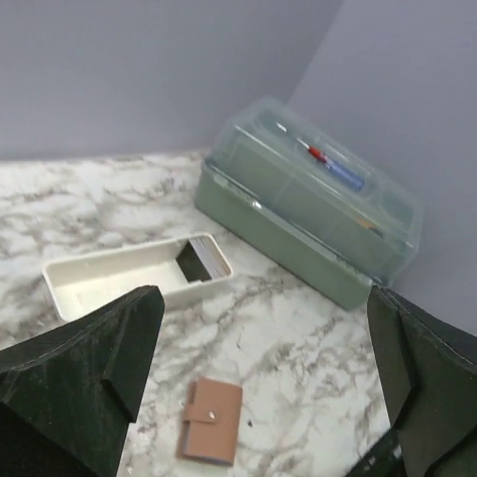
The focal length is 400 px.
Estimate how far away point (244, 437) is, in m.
0.559
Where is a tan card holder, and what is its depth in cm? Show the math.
Pixel: (214, 402)
Edge pixels: (204, 461), (219, 381)
Size in pixels = sqrt((219 - 204)^2 + (461 - 381)^2) = 81 px
True size ≈ 10.6 cm
Depth = focal length * true size / size in pixels = 400 * 10.6 / 81 = 52.3 cm
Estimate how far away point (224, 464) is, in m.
0.522
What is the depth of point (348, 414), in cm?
66.3
